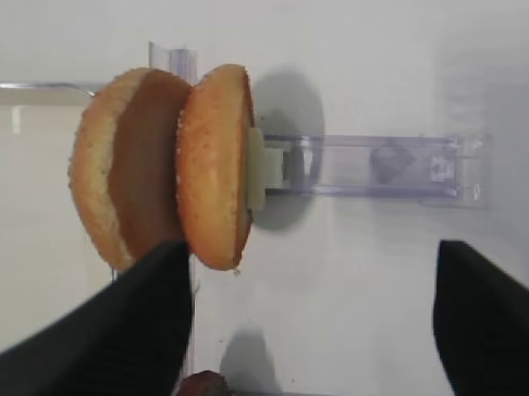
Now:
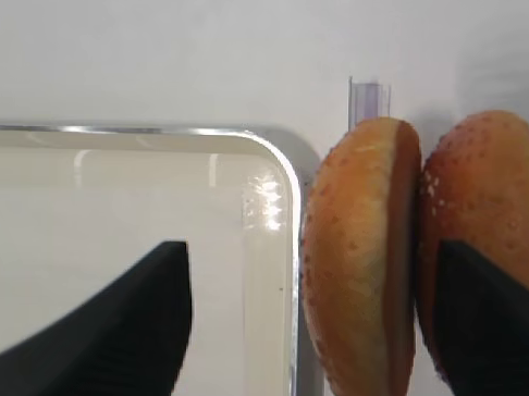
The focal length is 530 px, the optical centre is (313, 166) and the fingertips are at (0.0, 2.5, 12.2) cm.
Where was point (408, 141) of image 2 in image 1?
[167, 85]
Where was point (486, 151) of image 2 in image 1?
[204, 89]
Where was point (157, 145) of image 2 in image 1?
out of view
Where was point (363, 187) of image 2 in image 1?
[105, 109]
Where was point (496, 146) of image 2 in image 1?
[211, 85]
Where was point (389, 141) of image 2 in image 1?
[135, 81]
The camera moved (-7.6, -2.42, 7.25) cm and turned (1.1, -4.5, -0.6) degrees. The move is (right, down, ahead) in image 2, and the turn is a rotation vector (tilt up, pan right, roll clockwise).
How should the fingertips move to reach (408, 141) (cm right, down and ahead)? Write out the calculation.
Match in image 1: (167, 85)
Lens distortion: small
Without the rotation = (167, 85) rotated by (-1.1, 4.5, 0.6) degrees = (212, 95)
Disparity in x = 212 - 408 = -196 px
Pixels from centre = 212 - 313 = -101 px
Depth = (focal length * move right - pixels from centre * move ahead) / disparity = (530 * (-7.6) - (-101) * 7.25) / (-196) = (-4028 - (-732.25)) / (-196) = -3295.75 / (-196) = 16.8 cm
Right of the camera = (x - centre x) * depth / focal length = (408 - 313) * 16.8 / 530 = 3.0 cm
Down from the camera = (y - centre y) * depth / focal length = (141 - 166) * 16.8 / 530 = -0.8 cm
From the fingertips = (right, down, depth) - fingertips = (3.0, -0.8, 16.8) - (0.0, 2.5, 12.2) = (3.0, -3.3, 4.6) cm
Between the fingers? no
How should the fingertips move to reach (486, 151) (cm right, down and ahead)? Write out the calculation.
Match in image 1: (204, 89)
Lens distortion: small
Without the rotation = (204, 89) rotated by (-1.1, 4.5, 0.6) degrees = (248, 99)
Disparity in x = 248 - 486 = -238 px
Pixels from centre = 248 - 313 = -65 px
Depth = (focal length * move right - pixels from centre * move ahead) / disparity = (530 * (-7.6) - (-65) * 7.25) / (-238) = (-4028 - (-471.25)) / (-238) = -3556.75 / (-238) = 14.9 cm
Right of the camera = (x - centre x) * depth / focal length = (486 - 313) * 14.9 / 530 = 4.9 cm
Down from the camera = (y - centre y) * depth / focal length = (151 - 166) * 14.9 / 530 = -0.4 cm
From the fingertips = (right, down, depth) - fingertips = (4.9, -0.4, 14.9) - (0.0, 2.5, 12.2) = (4.9, -2.9, 2.7) cm
Between the fingers? no
